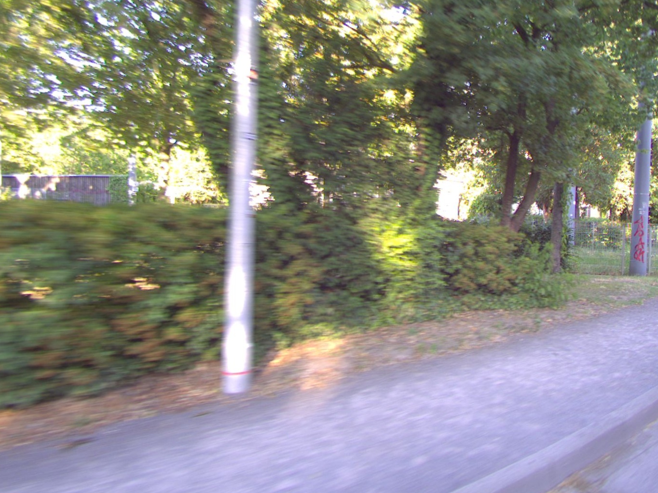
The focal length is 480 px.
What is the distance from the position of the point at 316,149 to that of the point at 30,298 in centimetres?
254

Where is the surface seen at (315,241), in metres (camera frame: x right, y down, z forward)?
(-0.12, -0.05, 4.63)

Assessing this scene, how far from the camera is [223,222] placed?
392cm

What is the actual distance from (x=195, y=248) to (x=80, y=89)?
5.08m

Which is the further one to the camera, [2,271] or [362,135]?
[362,135]

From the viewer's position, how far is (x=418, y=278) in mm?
5642

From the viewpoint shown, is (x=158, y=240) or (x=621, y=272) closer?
(x=158, y=240)

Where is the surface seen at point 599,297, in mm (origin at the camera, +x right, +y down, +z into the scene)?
(4319, 797, 7326)

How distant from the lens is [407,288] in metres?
5.52

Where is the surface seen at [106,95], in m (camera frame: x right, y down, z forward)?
(-3.43, -2.28, 7.73)

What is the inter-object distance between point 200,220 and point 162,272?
0.48 m

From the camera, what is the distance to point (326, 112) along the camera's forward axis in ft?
18.3

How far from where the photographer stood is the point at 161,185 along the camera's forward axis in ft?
15.6

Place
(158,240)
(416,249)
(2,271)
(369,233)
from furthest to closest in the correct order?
1. (416,249)
2. (369,233)
3. (158,240)
4. (2,271)

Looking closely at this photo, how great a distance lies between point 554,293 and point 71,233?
6.13 metres

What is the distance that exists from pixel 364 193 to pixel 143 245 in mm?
2354

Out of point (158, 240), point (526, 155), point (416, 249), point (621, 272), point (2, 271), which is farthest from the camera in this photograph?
point (621, 272)

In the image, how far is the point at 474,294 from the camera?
6317 millimetres

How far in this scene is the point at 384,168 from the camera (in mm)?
5285

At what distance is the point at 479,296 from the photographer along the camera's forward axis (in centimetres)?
639

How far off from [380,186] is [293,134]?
1116 millimetres

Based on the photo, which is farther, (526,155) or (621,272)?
(621,272)

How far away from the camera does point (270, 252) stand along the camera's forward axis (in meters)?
4.42
